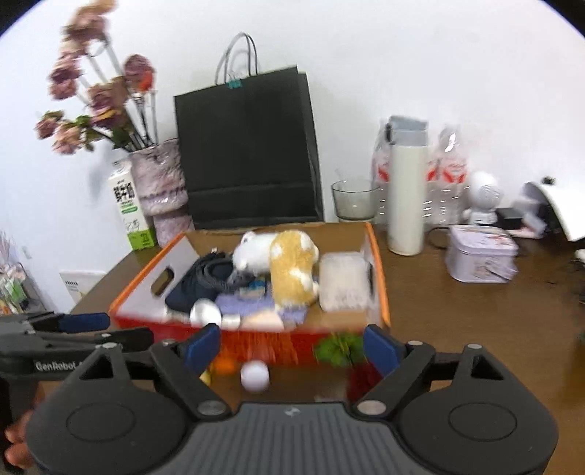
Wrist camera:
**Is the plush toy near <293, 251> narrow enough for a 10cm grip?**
yes

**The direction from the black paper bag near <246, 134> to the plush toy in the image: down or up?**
down

